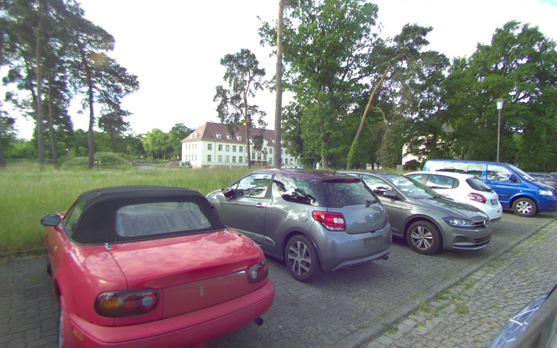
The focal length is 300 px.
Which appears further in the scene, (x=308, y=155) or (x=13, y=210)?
(x=308, y=155)

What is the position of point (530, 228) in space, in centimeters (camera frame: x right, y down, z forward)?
(697, 145, 838)

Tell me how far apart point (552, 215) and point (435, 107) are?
48604 mm

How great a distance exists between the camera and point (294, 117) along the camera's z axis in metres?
71.4

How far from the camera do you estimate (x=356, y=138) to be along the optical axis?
41608mm

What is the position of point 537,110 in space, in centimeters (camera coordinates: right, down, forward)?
(4571, -1077, 5327)

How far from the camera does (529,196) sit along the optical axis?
36.4ft

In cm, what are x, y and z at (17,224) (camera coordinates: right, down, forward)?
(-427, 80, 493)

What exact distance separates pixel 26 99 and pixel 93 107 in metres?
11.0

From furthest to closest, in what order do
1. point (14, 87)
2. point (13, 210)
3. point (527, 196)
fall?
point (14, 87) > point (527, 196) > point (13, 210)

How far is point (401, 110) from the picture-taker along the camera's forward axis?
131 feet

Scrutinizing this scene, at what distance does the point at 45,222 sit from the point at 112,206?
1.20 meters

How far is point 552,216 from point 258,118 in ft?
156

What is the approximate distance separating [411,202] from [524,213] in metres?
8.17

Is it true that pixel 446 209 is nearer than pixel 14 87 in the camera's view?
Yes

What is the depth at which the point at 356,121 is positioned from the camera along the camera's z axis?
42.0m

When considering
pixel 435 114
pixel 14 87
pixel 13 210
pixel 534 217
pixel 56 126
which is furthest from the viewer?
pixel 435 114

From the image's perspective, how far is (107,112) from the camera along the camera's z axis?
41.9m

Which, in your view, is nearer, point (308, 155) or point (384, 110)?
point (384, 110)

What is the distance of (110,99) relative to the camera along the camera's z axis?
4313cm

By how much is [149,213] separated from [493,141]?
2380 inches

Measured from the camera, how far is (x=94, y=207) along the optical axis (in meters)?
2.63

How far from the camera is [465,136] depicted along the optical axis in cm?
4501
